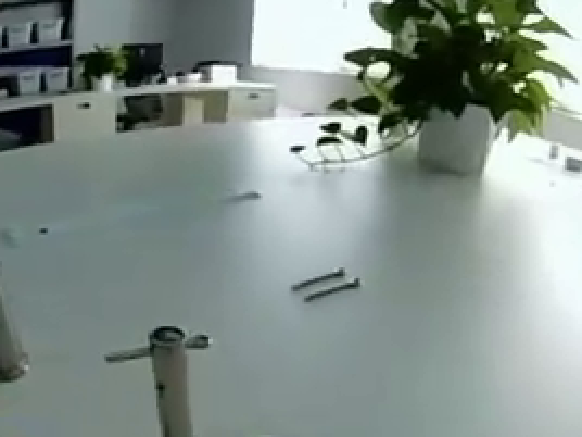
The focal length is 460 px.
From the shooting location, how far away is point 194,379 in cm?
22.8

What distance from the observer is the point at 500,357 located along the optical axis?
0.265 meters

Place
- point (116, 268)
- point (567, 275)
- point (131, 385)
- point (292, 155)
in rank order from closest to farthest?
point (131, 385) < point (116, 268) < point (567, 275) < point (292, 155)

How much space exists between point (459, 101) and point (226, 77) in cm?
348.2

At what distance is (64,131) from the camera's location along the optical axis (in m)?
2.675

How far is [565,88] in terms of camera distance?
2116mm

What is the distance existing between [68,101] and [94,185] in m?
2.482

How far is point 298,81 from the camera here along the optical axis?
3.910m

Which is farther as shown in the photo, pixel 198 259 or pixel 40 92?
pixel 40 92

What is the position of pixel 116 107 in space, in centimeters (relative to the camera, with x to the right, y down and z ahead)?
(-113.4, -76.9, 284.8)

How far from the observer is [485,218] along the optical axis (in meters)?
0.554

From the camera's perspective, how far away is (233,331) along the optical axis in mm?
275

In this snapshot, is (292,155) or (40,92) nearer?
(292,155)

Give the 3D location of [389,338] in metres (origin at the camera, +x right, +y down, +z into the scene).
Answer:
(0.063, 0.074, 0.280)

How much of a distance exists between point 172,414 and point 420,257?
301 millimetres

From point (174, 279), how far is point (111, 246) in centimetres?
9.0

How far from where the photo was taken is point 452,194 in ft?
2.121

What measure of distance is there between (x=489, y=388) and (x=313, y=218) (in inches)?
11.23

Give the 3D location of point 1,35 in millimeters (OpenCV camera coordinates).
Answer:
(-3210, -2256, 4230)

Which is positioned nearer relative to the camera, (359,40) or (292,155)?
(292,155)

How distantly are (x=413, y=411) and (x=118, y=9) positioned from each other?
5923 millimetres

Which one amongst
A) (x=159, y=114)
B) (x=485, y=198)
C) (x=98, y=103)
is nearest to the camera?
(x=485, y=198)

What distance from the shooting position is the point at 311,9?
372.4 cm
